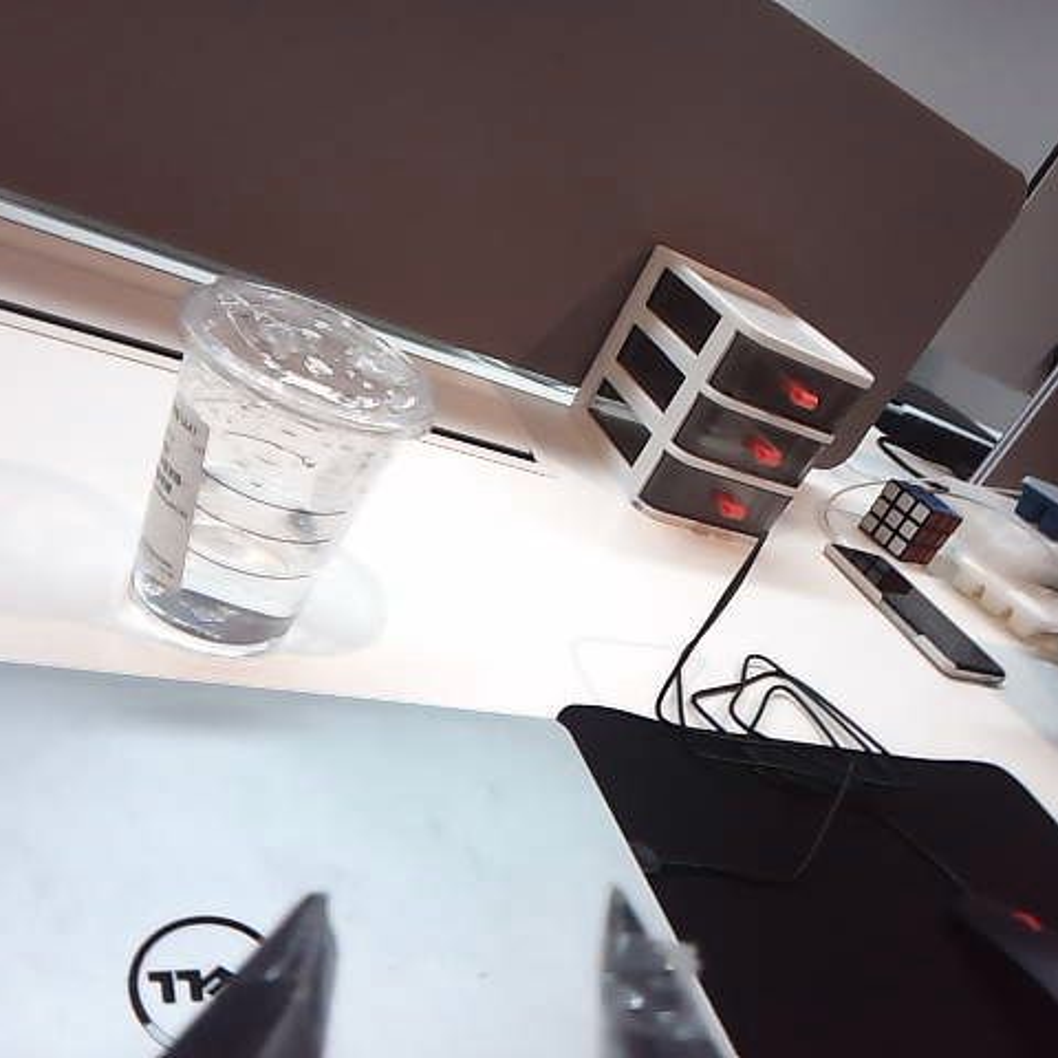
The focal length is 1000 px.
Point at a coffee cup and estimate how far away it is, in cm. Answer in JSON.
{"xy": [272, 490], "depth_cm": 34.0}
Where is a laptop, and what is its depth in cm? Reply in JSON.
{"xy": [173, 884], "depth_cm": 26.9}
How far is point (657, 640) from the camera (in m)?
0.58
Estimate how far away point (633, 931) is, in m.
0.34
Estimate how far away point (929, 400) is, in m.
1.72
